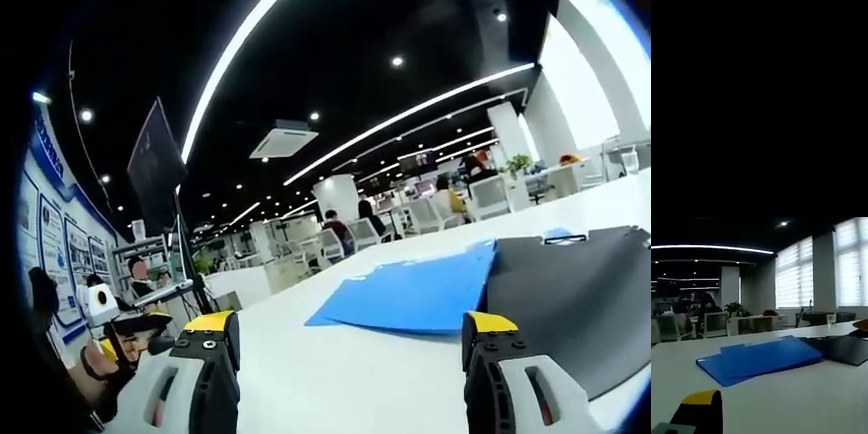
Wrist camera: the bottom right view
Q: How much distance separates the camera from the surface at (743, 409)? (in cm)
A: 29.5 centimeters
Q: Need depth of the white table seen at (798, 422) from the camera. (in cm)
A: 23.5 centimeters
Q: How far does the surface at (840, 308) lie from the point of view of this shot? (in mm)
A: 3039 millimeters
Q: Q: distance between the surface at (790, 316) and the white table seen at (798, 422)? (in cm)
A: 490.2 centimeters
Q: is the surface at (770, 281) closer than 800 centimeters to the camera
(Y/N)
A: Y
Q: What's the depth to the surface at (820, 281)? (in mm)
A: 3535 millimeters
